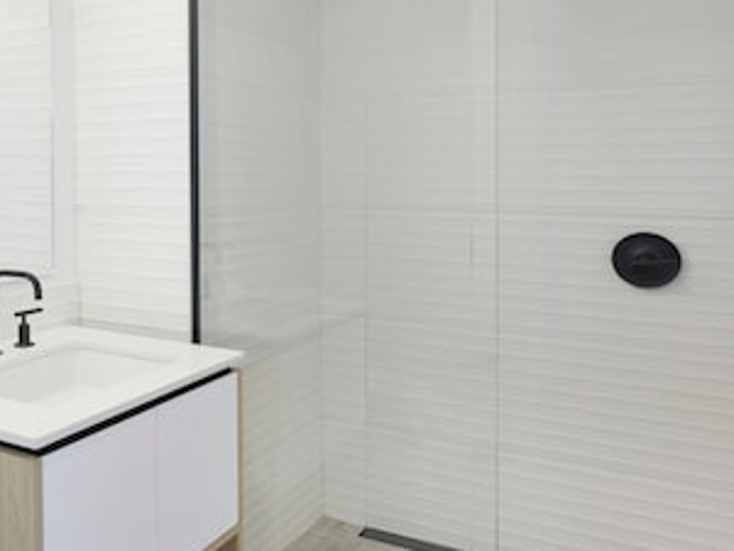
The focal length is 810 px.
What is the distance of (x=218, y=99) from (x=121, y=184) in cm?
38

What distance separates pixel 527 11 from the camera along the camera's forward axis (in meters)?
2.52

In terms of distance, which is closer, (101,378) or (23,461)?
(23,461)

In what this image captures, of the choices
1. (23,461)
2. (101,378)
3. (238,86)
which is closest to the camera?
(23,461)

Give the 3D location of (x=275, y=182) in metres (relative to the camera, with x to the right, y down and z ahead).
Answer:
(-0.29, -0.28, 2.44)

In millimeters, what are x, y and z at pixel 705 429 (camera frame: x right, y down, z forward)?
(960, 454, 2543)

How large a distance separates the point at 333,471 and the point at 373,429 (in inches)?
7.2

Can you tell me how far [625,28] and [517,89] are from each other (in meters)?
0.33

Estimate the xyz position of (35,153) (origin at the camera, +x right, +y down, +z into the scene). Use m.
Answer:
(-0.95, -0.35, 2.22)

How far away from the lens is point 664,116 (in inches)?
99.0

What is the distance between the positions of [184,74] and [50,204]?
0.55 meters

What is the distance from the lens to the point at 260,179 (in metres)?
2.42

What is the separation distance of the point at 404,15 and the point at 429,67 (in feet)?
0.53

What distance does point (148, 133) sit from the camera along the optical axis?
7.50 feet

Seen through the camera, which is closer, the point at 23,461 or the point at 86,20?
the point at 23,461

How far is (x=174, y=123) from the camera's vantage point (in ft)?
7.41

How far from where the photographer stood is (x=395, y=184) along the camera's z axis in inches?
96.2

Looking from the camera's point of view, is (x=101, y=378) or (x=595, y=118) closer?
(x=101, y=378)

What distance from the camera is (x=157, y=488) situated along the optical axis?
1.69 m

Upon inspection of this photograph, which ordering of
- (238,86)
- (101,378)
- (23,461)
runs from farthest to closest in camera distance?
1. (238,86)
2. (101,378)
3. (23,461)

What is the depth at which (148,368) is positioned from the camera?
1.92m

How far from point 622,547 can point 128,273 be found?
173 cm

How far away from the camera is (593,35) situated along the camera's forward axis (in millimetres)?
2535
